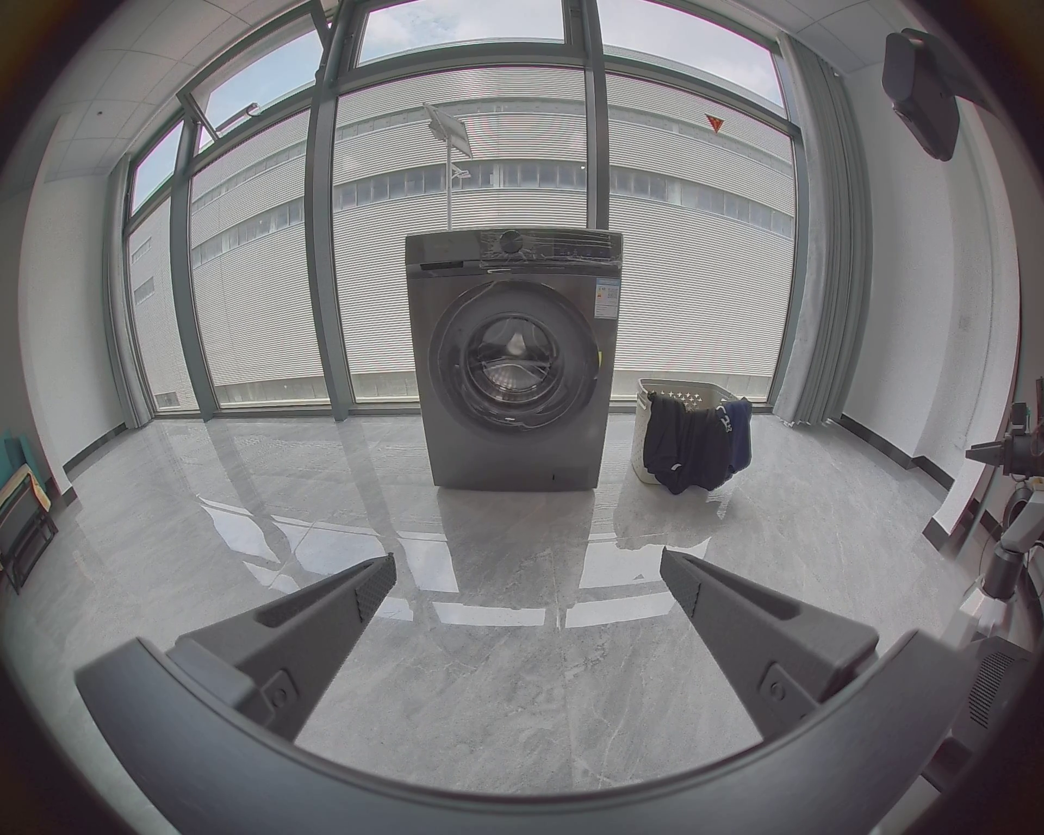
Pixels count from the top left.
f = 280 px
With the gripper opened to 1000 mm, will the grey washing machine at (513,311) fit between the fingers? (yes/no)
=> Yes
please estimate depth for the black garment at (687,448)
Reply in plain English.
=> Close to 875 mm.
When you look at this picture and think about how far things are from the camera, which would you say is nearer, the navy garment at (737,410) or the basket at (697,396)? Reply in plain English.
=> That's the navy garment.
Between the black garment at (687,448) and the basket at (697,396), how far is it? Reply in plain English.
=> It's about 338 mm.
